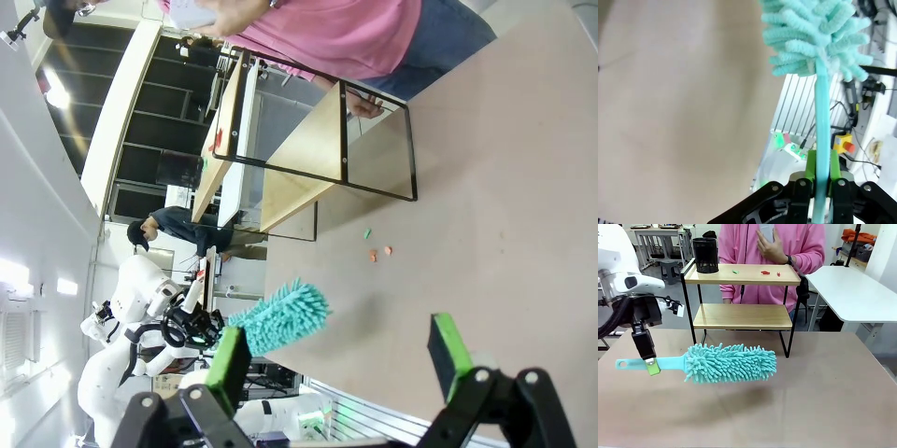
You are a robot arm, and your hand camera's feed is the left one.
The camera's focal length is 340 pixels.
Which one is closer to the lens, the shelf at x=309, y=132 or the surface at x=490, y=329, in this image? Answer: the surface at x=490, y=329
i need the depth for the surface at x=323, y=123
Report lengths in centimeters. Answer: 58.8 centimeters
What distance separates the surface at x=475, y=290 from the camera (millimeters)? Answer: 423 millimeters
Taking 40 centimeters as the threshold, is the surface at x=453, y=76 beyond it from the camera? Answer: yes
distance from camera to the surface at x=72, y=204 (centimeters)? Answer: 331.9 centimeters
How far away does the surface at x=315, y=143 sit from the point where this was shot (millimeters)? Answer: 604 millimeters
